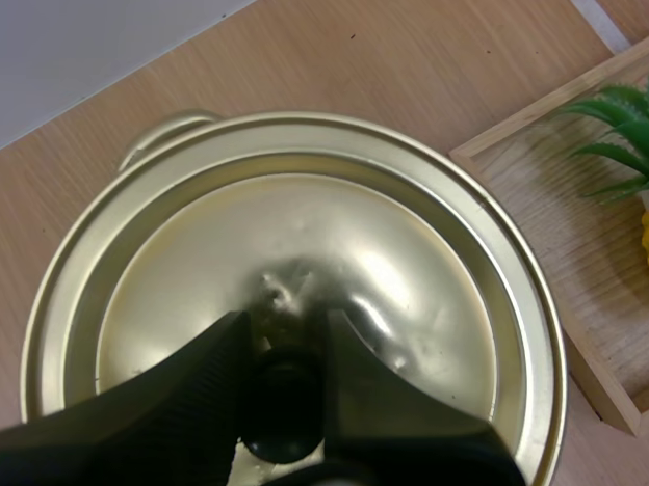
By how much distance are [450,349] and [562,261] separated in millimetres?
110

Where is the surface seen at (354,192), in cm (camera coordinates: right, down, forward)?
(1.0, -1.8, 14.2)

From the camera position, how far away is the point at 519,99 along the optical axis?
0.230m

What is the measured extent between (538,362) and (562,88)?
149 mm

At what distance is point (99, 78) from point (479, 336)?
0.258m

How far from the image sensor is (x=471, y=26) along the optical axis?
0.780 ft

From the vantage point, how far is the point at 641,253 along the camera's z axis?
208 mm

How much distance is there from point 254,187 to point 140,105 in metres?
0.149

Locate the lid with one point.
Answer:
(306, 262)

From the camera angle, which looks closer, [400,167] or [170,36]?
[400,167]

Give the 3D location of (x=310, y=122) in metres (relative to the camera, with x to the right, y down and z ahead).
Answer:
(-0.005, -0.041, 0.138)

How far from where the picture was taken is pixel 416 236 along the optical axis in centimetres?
14.2

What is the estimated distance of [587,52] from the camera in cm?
23.1

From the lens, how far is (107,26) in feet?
0.826

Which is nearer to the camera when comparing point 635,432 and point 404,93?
point 635,432

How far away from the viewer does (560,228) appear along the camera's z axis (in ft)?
0.698

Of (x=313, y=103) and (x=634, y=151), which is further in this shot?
(x=313, y=103)

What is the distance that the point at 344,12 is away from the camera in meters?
0.244
